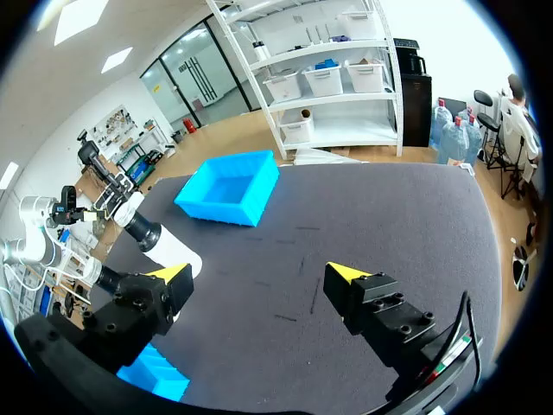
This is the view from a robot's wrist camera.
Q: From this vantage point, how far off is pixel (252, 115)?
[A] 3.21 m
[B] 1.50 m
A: [A]
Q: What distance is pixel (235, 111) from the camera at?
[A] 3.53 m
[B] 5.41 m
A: [A]
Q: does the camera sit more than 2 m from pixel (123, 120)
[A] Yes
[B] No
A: [A]
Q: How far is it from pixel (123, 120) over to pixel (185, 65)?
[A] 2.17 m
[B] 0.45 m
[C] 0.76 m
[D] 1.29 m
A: [A]
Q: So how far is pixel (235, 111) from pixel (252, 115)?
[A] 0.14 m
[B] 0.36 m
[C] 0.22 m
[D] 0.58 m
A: [D]
